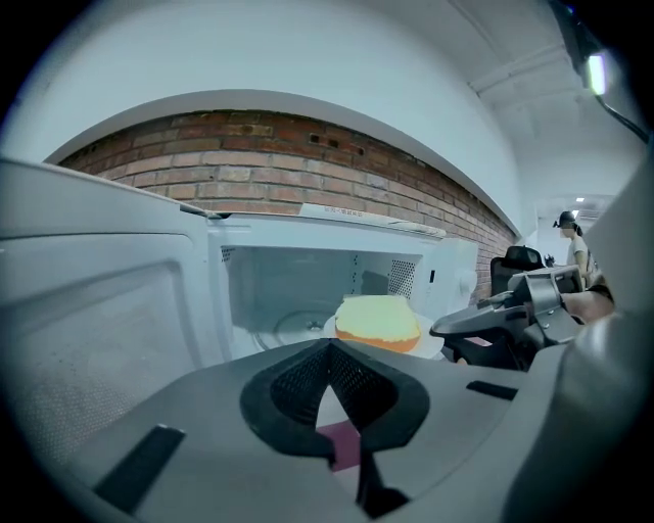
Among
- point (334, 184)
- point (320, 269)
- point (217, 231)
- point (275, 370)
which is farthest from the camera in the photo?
point (334, 184)

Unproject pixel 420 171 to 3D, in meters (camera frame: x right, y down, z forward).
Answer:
(0.477, -0.475, 0.651)

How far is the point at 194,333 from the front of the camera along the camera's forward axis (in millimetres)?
101

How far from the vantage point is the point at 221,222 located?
0.133m

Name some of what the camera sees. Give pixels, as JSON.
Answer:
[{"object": "person", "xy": [578, 245]}, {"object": "food", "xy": [378, 321]}]

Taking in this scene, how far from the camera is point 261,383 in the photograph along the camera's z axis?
54 millimetres

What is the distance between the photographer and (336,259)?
1.494 ft

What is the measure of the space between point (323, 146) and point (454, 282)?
0.590 m

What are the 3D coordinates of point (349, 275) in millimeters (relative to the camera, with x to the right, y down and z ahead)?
(69, 35, 464)

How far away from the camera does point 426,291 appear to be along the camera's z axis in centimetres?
23.9

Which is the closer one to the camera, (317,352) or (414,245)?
(317,352)

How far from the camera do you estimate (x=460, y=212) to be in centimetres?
80.5

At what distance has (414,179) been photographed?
0.643 meters

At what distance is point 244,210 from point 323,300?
0.381 meters

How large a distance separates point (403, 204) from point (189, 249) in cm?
75.4

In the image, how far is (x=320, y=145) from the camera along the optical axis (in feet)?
1.606

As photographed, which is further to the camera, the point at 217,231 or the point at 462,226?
the point at 462,226

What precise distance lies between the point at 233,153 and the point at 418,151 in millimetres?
739
